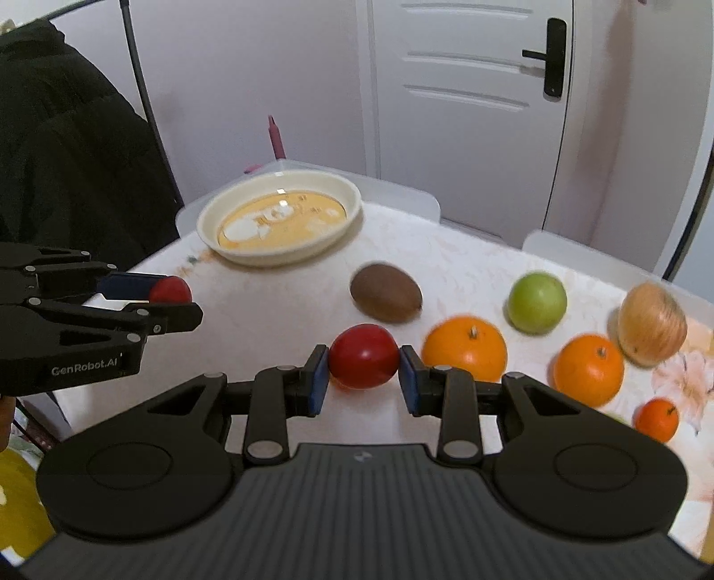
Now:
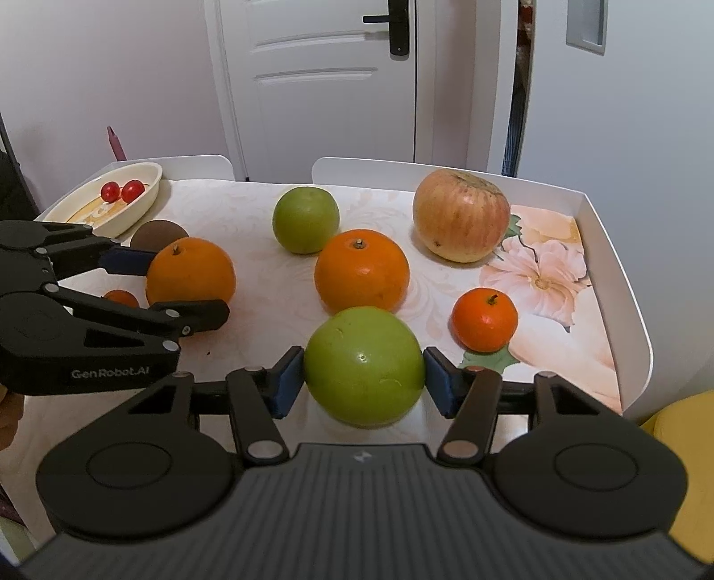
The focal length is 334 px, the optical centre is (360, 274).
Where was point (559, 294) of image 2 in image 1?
[696, 402]
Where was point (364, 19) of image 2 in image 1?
[523, 52]
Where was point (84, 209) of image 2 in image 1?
[252, 205]
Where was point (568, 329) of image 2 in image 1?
[696, 433]
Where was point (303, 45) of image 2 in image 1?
[457, 64]
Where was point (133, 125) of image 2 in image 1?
[277, 110]
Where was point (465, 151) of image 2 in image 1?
[598, 208]
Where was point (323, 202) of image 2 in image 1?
[562, 294]
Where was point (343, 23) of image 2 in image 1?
[500, 51]
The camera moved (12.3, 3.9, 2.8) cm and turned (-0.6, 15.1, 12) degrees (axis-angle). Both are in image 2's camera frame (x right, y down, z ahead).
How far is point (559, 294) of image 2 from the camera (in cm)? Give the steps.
In image 1: (696, 402)
Lens distortion: too large to triangulate
Estimated depth ≈ 21.2 cm
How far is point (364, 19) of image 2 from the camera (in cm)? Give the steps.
In image 1: (523, 52)
Lens distortion: too large to triangulate
Estimated depth ≈ 82.8 cm
